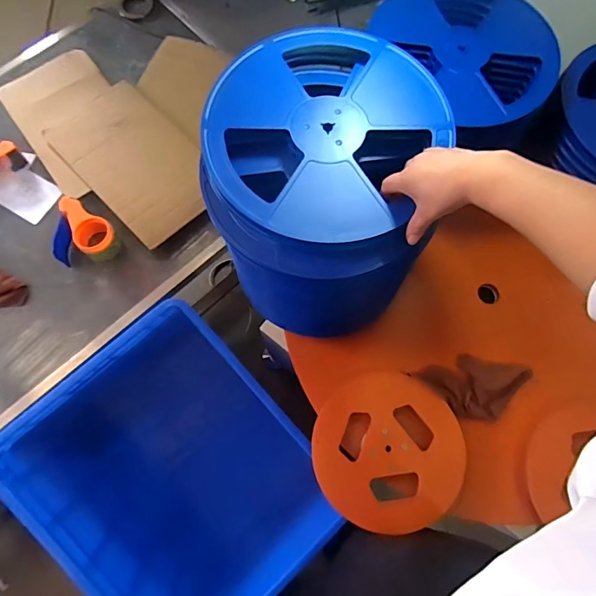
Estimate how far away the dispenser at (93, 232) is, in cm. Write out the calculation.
Opposite edges: (58, 205), (120, 249)
Actual span ≈ 17.1 cm
Span in the image = sqrt((120 - 58)^2 + (249 - 205)^2) = 76 px
Focal length ≈ 430 px
Depth = focal length * actual span / span in the image = 430 * 17.1 / 76 = 96.8 cm
